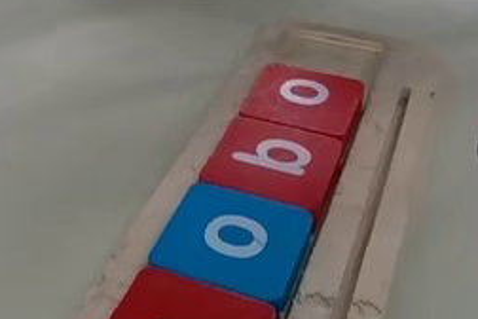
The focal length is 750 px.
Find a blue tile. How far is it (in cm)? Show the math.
Location: (226, 238)
Edges: (173, 218), (302, 263)
Apparent size = √((302 − 173)² + (263 − 218)²) = 137 px
Real size ≈ 3.3 cm
Distance = focal length × real size ÷ apparent size = 750 × 3.3 ÷ 137 = 18.1 cm
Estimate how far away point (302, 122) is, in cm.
21.8
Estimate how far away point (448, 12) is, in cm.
29.9
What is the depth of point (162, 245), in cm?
17.3
